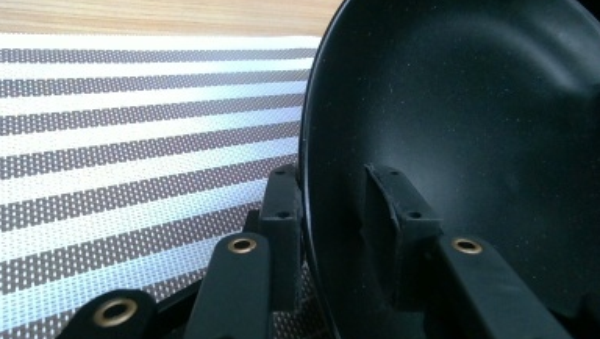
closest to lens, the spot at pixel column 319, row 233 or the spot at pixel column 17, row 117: the spot at pixel column 319, row 233
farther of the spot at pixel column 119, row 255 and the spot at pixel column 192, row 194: the spot at pixel column 192, row 194
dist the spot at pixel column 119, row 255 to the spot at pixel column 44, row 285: 22 mm
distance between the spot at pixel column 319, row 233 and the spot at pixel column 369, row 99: 65 mm
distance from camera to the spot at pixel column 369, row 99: 136 mm
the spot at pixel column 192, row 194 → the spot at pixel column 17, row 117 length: 80 mm
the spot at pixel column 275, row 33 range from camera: 247 mm
